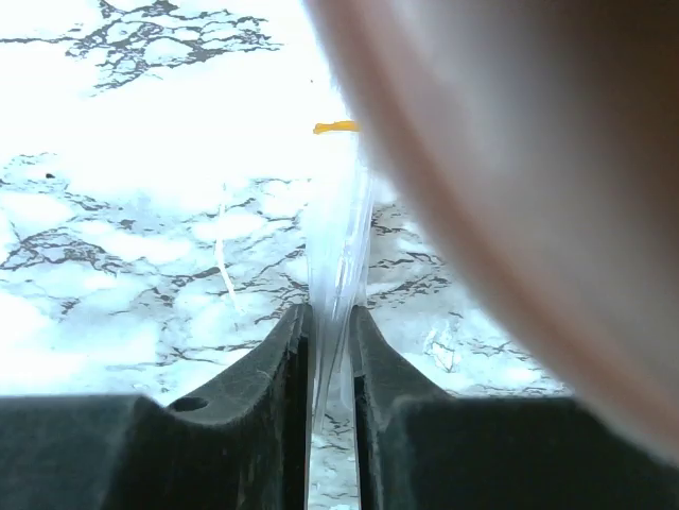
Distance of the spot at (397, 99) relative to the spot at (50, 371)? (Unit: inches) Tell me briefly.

Somewhere around 6.0 inches.

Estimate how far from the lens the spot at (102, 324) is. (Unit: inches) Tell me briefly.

Close to 6.3 inches.

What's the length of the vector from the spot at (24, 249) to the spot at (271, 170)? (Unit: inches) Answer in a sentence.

The distance is about 3.5 inches.

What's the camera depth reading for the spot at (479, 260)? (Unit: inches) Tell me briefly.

Roughly 6.0 inches from the viewpoint.

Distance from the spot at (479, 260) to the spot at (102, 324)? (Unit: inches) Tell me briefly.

Approximately 5.2 inches.

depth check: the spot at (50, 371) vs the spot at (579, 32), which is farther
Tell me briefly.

Looks like the spot at (50, 371).

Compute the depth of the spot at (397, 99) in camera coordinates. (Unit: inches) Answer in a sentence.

Its depth is about 5.8 inches.

